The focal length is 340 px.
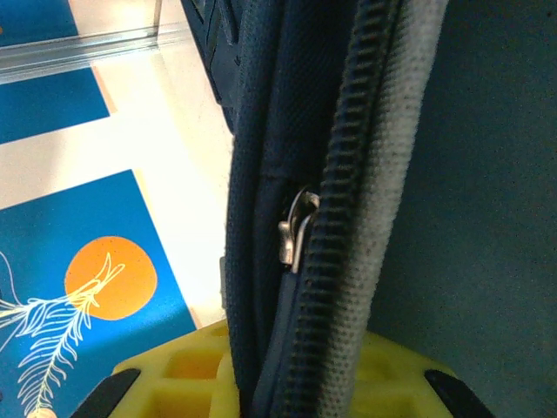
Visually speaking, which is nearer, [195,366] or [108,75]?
[195,366]

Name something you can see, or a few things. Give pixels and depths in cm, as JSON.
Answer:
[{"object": "metal slider", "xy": [295, 230], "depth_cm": 5.8}]

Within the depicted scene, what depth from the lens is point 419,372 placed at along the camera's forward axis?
2.47 inches

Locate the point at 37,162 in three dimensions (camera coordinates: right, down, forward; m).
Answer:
(-0.435, -0.085, 0.616)

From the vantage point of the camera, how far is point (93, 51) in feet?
2.10

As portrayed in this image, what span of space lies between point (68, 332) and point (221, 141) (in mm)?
458

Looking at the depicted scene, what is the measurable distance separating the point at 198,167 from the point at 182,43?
0.869ft

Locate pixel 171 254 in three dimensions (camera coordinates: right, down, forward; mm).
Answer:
(-216, 94, 702)

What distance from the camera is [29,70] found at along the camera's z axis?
0.61 metres

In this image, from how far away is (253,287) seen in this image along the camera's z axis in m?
0.06

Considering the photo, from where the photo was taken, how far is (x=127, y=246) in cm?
67.1

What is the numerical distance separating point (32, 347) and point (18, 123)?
1.317ft

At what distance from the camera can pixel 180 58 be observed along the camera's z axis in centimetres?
55.7

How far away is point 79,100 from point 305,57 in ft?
2.37

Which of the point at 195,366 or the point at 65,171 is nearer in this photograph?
the point at 195,366

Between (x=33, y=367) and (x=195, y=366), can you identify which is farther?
(x=33, y=367)

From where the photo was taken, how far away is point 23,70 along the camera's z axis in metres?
0.60

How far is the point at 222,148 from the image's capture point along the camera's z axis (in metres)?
0.53
